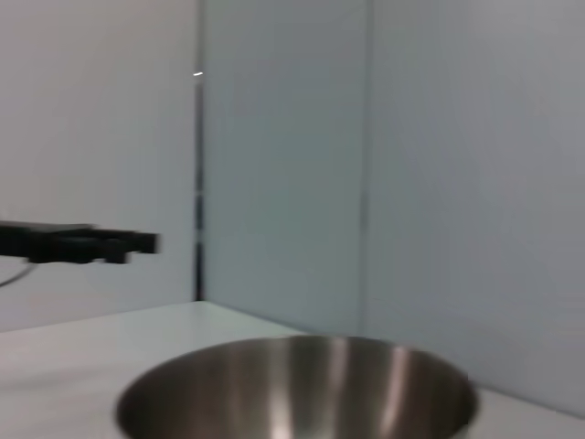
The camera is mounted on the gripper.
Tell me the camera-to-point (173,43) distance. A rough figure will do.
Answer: 96 cm
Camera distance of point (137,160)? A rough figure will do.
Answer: 93 cm
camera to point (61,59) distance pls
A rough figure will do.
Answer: 84 cm
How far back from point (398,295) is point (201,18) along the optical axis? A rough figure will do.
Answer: 32 cm
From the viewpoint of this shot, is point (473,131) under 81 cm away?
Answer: yes
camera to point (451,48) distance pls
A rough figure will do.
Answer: 60 cm
